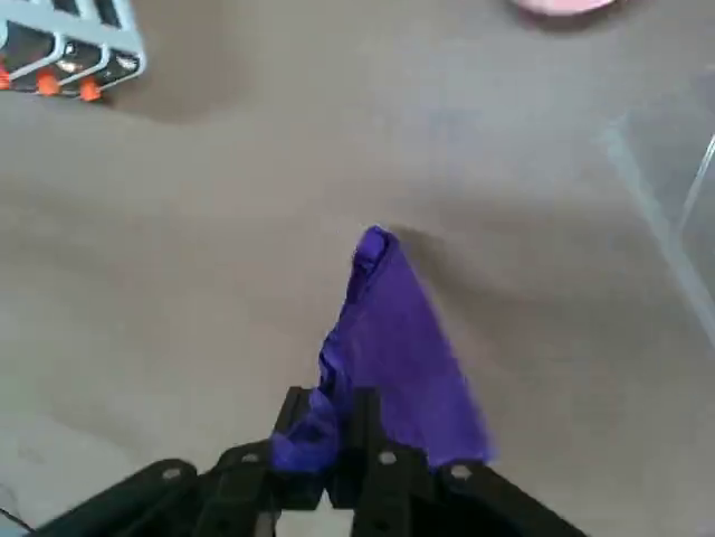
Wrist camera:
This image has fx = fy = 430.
<question>Compute the depth of point 206,337 in camera coordinates. (in centimeters) No need to be exact.</question>
<answer>57</answer>
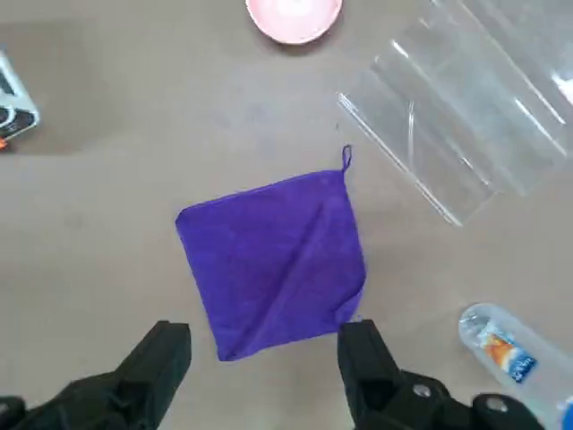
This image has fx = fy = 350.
<question>Compute the depth of point 31,322 in camera coordinates. (in centimeters) No need to be exact.</question>
<answer>62</answer>
